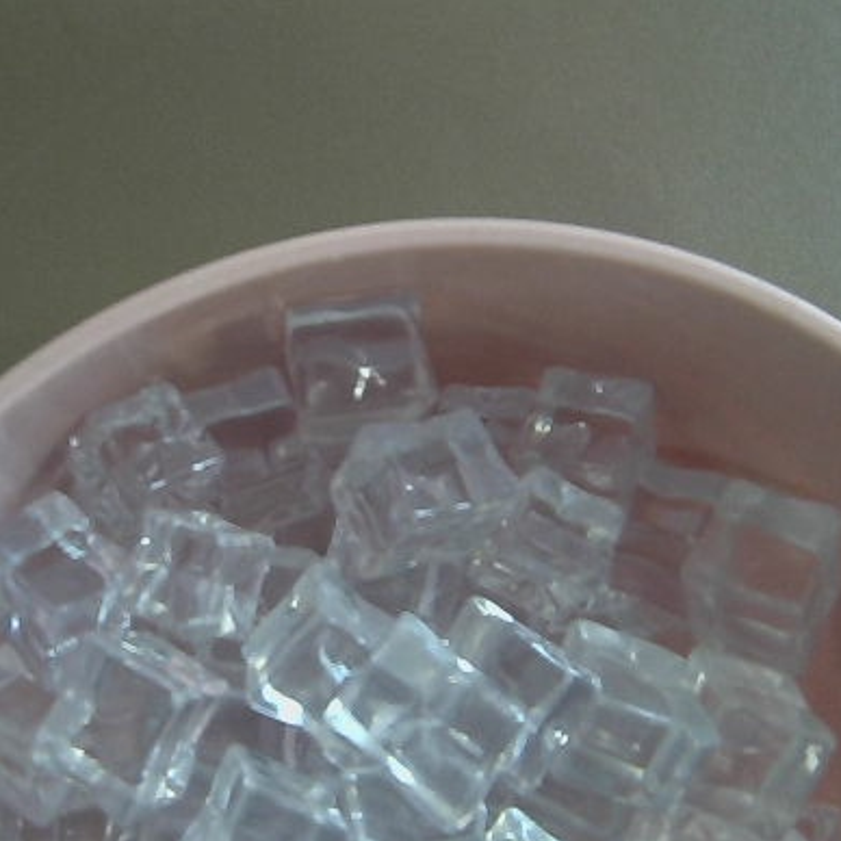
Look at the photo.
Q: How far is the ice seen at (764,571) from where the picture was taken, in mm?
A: 176 mm
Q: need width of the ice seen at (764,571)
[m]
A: 0.026 m
